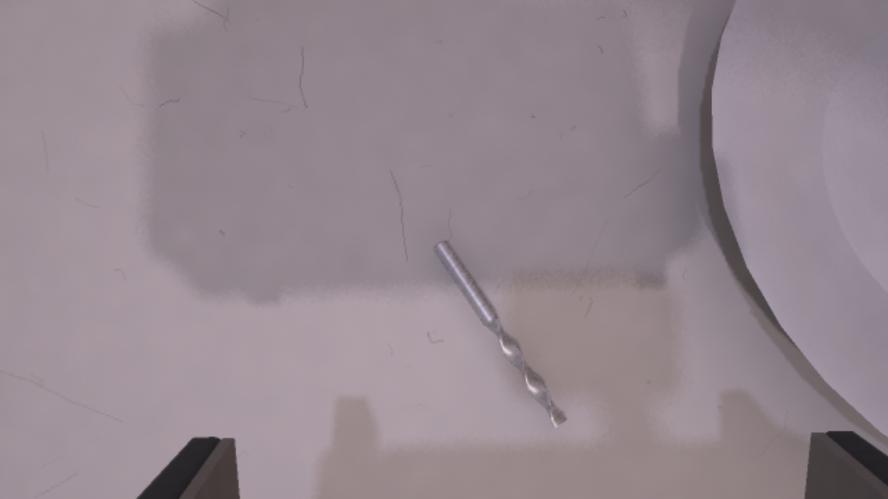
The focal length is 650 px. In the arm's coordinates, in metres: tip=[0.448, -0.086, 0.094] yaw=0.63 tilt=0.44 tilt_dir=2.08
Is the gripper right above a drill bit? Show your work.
Drill bit: at (494, 326)
Going straight down, the gripper lands at: (479, 450)
Offset right in the image: about 0.005 m
Offset up in the image: about 0.034 m
Image right, in the arm's axes = (cos(yaw), sin(yaw)) = (cos(0.63), sin(0.63)) = (0.808, 0.589)
Image up, in the arm's axes = (-sin(yaw), cos(yaw)) = (-0.589, 0.808)
Move = offset right * image right + offset up * image up = 0.005 * (0.808, 0.589) + 0.034 * (-0.589, 0.808) = (-0.016, 0.030) m
Target = tip + move = (0.448, -0.086) + (-0.016, 0.030) = (0.432, -0.056) m
Length of the move = sqrt((-0.016)^2 + 0.030^2) = 0.034 m
Lined up (within 0.02 m)? 0.034 >= 0.02, so no
